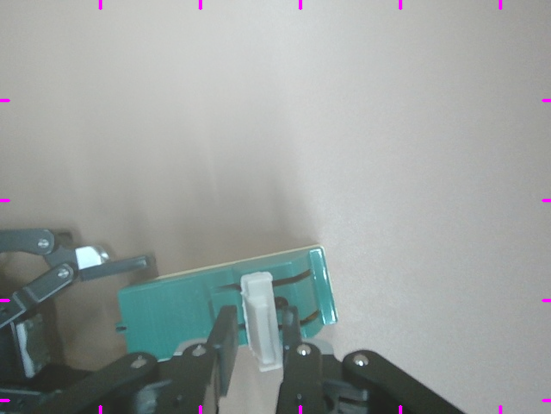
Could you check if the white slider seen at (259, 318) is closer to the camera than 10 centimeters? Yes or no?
No
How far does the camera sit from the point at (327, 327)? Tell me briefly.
Looks like 21.2 centimeters.
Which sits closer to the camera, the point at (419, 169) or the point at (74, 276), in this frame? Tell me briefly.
That would be the point at (74, 276).
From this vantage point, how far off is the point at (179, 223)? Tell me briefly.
It's roughly 21.5 centimeters from the lens.
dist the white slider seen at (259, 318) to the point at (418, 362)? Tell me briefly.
Around 12.4 centimeters.
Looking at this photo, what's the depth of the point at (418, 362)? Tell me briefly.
Maybe 21.0 centimeters.
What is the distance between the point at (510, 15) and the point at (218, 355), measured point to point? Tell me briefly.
Estimated: 26.6 centimeters.
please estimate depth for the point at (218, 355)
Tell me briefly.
Estimated at 12.5 centimeters.
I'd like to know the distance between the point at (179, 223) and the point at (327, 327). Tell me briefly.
My estimate is 11.6 centimeters.
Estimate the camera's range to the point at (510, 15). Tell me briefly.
Depth: 21.5 centimeters.
